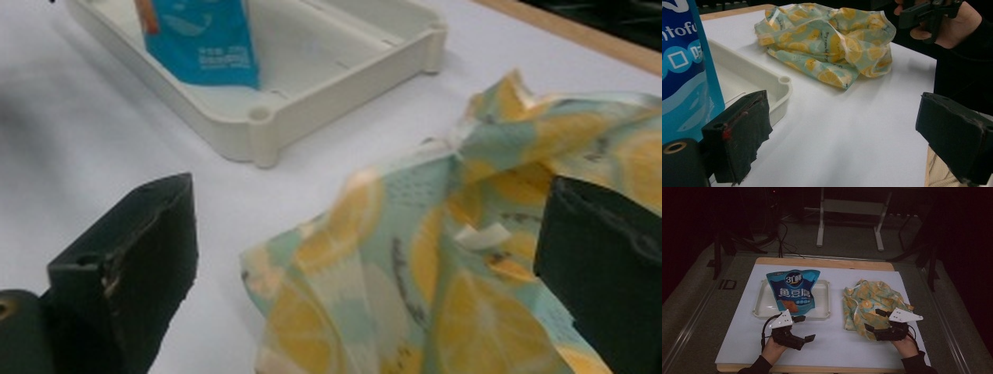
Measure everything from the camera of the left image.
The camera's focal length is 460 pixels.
I want to know how far the point at (106, 38) is from the camera. Answer in meters.
0.368 m
Guess how far the point at (519, 123) is from the lens. Answer in meters.
0.196 m
Work out how far the point at (561, 171) is from the camera's viewpoint. Answer in meters.
0.232 m
Give the depth of the point at (479, 87) relative to the camera. Answer in meters.
0.354 m
Along the viewing direction, how far away is the point at (559, 220) (meters)?
0.090 m
Depth order question: does the point at (281, 56) come after the point at (614, 343) going away from the camera?
yes
Let me check the distance from the point at (281, 56) to the point at (106, 38). Answer in meters.
0.144 m
